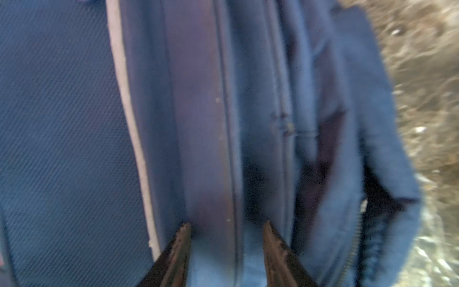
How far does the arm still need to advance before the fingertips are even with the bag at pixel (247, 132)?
0.012 m
